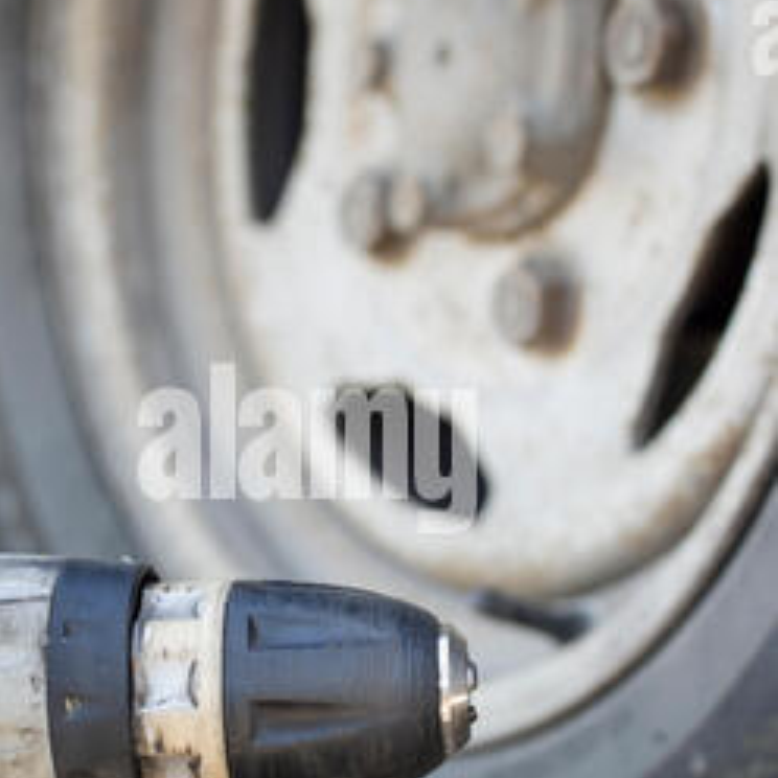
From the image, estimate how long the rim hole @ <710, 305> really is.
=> 7.5 cm
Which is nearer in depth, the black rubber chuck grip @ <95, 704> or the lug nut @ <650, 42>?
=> the black rubber chuck grip
